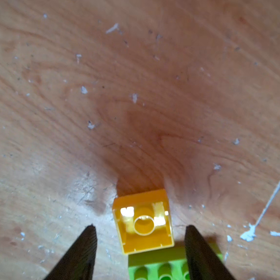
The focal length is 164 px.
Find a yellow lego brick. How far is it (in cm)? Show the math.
Position in the image: (143, 222)
Edges: (137, 193), (150, 250)
Size in pixels = sqrt((150 - 137)^2 + (250 - 193)^2) = 58 px
Real size: about 3.3 cm
Distance from the camera = focal length * real size / size in pixels = 164 * 3.3 / 58 = 9.3 cm
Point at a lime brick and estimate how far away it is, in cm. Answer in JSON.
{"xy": [158, 275], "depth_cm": 10.9}
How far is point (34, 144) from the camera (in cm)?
9.5
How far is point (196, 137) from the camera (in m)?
0.098
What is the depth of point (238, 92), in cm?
9.2
